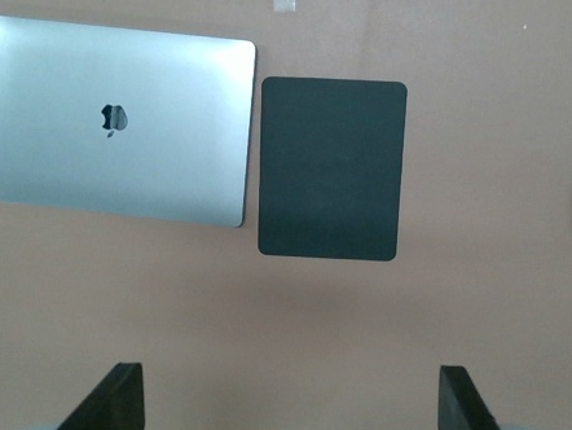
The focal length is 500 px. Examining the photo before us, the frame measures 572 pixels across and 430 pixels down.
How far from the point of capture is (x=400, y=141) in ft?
1.829

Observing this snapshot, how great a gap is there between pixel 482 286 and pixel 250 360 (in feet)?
0.968

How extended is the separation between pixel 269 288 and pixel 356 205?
14.5cm

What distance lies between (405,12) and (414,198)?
208 mm

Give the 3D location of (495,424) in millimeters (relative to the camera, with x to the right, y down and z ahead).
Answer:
(49, 49, 116)

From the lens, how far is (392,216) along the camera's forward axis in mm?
577

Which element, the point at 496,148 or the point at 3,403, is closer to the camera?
the point at 496,148

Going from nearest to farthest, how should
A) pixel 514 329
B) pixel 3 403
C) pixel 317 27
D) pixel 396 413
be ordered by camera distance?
pixel 317 27, pixel 514 329, pixel 396 413, pixel 3 403

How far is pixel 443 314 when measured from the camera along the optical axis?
596 mm

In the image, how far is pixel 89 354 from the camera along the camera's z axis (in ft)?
2.144

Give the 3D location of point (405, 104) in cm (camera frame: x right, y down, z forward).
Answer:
(13.4, -12.4, 54.8)

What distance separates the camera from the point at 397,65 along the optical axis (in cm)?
54.0

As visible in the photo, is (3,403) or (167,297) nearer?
(167,297)

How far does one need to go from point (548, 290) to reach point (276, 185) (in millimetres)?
345

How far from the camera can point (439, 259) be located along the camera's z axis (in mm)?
582

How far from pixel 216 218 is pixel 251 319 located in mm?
133

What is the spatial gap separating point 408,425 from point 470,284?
0.649 ft

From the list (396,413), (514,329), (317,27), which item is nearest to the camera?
(317,27)

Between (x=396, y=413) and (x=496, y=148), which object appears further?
(x=396, y=413)

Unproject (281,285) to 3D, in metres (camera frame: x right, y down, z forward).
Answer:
(-0.004, 0.084, 0.608)

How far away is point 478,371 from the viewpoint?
606 mm

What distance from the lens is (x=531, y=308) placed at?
58.3cm

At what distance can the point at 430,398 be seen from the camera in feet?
2.035
